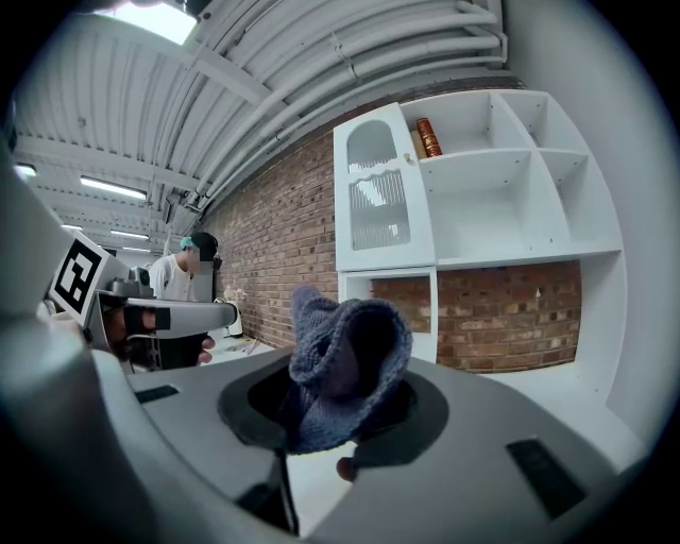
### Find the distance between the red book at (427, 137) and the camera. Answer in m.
Maybe 0.459 meters.

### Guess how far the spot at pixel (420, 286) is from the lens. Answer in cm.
It's roughly 67.5 centimeters from the lens.

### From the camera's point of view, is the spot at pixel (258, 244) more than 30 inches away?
yes

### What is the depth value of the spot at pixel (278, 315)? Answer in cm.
It's about 113.6 centimeters away.

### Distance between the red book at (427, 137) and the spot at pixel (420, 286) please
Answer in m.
It's about 0.614 meters.

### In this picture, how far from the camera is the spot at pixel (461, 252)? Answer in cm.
The depth is 53.8 centimeters.

